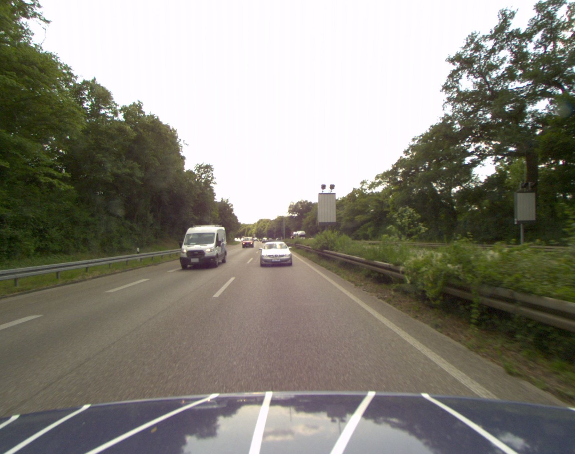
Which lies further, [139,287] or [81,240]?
[81,240]

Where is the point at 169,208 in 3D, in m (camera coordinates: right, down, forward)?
(-15.44, -2.37, 38.44)

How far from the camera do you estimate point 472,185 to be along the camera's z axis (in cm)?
2921

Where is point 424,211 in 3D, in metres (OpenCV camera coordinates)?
(16.77, -1.85, 38.84)

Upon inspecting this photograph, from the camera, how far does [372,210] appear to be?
2191 inches

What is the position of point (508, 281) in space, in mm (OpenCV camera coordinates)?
(3114, 792, 4479)

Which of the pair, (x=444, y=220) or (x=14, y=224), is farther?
(x=444, y=220)

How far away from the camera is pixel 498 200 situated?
28776 millimetres

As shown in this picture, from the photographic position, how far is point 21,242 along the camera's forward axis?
13.8 meters

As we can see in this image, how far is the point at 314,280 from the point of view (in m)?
11.2

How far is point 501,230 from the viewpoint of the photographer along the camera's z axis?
27.3 metres

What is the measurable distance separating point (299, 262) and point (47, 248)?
45.6 feet

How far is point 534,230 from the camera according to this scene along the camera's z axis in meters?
24.7

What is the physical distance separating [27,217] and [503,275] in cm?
1870

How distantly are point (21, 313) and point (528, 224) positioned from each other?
30820 mm

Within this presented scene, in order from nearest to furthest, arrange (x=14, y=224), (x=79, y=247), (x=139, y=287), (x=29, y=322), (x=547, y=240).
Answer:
(x=29, y=322), (x=139, y=287), (x=14, y=224), (x=79, y=247), (x=547, y=240)

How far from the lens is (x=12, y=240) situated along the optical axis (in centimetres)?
1385

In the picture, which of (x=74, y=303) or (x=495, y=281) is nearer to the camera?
(x=495, y=281)

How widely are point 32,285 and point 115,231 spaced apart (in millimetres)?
13132

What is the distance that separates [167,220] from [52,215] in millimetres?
22588

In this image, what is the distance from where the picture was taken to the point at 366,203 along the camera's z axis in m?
58.1

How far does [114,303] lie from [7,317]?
2302 mm

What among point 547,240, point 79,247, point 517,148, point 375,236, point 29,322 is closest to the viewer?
point 29,322
